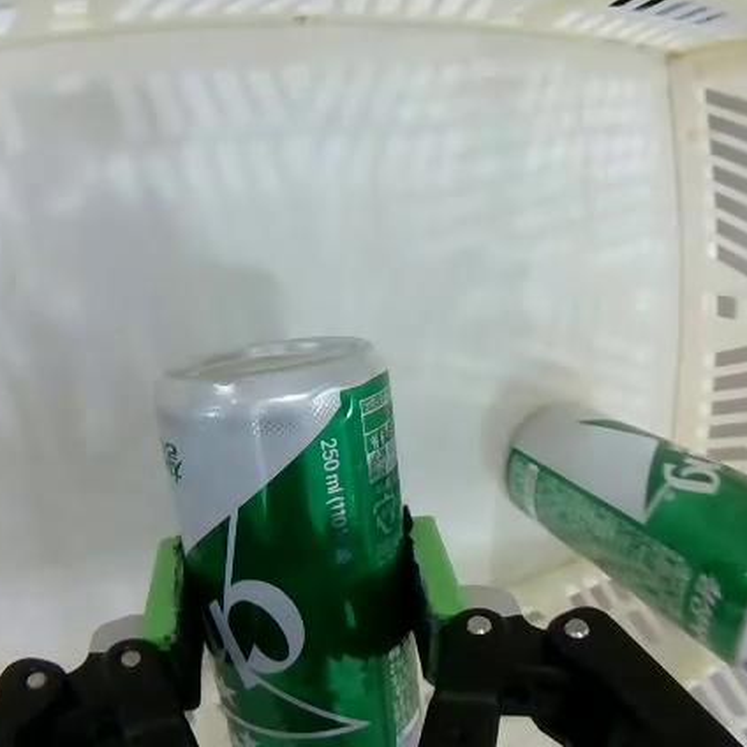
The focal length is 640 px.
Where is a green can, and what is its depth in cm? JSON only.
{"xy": [277, 430], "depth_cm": 10.4}
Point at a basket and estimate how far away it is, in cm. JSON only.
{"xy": [50, 152], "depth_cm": 18.7}
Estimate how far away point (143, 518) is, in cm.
21.3
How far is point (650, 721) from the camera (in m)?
0.07
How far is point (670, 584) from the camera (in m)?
0.15
